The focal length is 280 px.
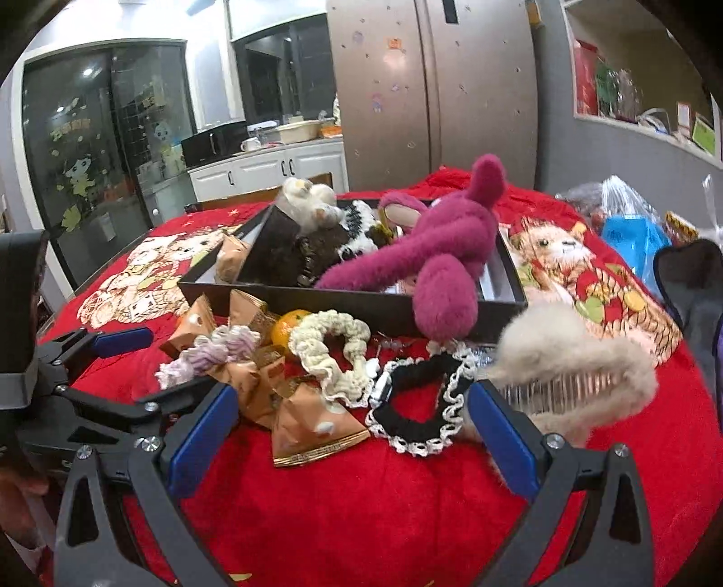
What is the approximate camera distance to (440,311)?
0.449 feet

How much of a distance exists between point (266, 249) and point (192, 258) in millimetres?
245

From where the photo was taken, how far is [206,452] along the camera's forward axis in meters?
0.077

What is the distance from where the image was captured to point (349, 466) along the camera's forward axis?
0.439 feet

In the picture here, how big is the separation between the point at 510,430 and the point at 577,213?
46.6 centimetres

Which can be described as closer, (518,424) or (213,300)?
(518,424)

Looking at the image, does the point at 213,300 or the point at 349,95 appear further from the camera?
the point at 349,95

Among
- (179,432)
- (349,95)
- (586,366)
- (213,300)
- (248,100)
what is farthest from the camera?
(248,100)

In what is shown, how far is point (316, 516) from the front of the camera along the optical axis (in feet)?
0.364

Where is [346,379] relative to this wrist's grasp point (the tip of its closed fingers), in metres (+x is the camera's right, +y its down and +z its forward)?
(-0.005, 0.008, 0.029)

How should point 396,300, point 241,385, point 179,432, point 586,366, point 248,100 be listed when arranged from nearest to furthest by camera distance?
point 179,432 → point 586,366 → point 241,385 → point 396,300 → point 248,100

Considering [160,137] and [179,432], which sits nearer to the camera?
[179,432]

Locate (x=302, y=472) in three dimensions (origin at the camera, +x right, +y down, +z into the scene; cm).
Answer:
(-2.8, 9.5, 13.2)

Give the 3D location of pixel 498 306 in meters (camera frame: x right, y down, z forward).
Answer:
(0.097, 0.003, 0.167)

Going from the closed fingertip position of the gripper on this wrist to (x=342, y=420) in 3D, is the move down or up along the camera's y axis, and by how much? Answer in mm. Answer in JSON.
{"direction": "down", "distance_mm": 29}

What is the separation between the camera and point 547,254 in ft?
0.873

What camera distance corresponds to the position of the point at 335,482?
0.415 ft

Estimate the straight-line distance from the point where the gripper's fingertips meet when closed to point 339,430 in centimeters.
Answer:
3.7

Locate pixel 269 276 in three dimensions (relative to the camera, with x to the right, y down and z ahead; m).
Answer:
(-0.072, -0.022, 0.229)

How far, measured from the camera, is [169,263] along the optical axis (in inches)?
14.95

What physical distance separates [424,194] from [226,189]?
5.978 ft

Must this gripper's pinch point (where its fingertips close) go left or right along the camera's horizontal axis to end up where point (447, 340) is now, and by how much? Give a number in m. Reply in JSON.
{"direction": "right", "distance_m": 0.050}

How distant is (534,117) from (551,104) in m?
0.112

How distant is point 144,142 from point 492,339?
7.610ft

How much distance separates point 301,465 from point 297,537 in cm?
4.4

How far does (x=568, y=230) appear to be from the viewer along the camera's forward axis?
0.309m

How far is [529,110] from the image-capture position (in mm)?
803
